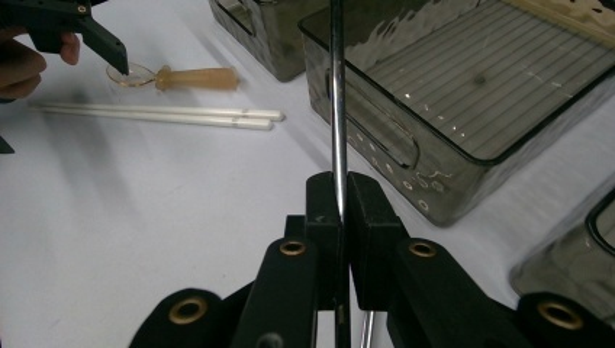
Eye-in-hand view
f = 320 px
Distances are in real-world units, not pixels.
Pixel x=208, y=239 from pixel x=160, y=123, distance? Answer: 12.9 cm
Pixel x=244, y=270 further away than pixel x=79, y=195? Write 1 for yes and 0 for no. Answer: 0
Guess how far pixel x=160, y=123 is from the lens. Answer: 28.2 cm
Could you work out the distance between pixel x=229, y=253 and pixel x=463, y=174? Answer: 14.8 cm
